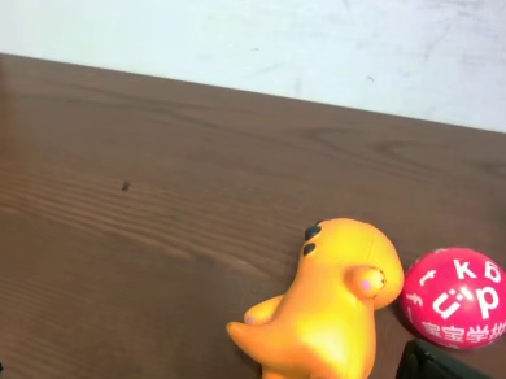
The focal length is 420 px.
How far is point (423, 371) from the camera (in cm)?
8.8
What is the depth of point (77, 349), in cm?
26.8
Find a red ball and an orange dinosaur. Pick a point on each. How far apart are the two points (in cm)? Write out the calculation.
Red ball: pixel (459, 299), depth ~ 24.5 cm
Orange dinosaur: pixel (306, 331), depth ~ 21.1 cm
Difference across the image ~ 10.0 cm
Depth difference = 24.5 - 21.1 = 3.4 cm
Straight-line distance = sqrt(difference across the image**2 + depth difference**2) = sqrt(10.0**2 + 3.4**2) = 10.6 cm
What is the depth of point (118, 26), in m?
0.613
